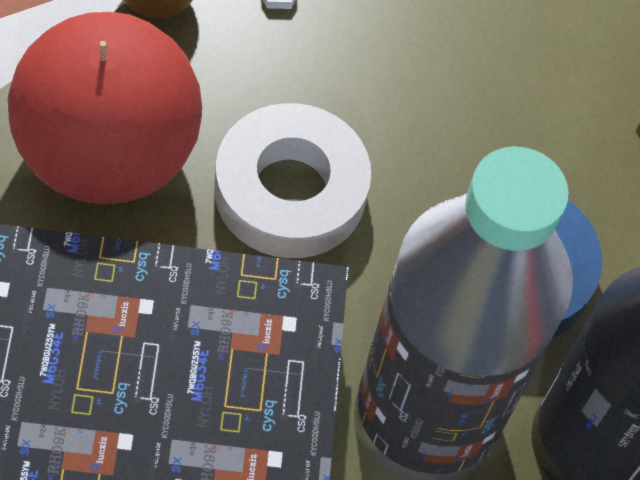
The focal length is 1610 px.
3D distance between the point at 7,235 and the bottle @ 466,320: 0.21 metres
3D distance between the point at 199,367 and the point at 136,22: 0.15 metres
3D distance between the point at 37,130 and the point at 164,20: 0.12 metres
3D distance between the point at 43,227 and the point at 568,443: 0.24 metres
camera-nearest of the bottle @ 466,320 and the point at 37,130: the bottle @ 466,320
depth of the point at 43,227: 0.69 metres
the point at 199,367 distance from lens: 0.63 metres
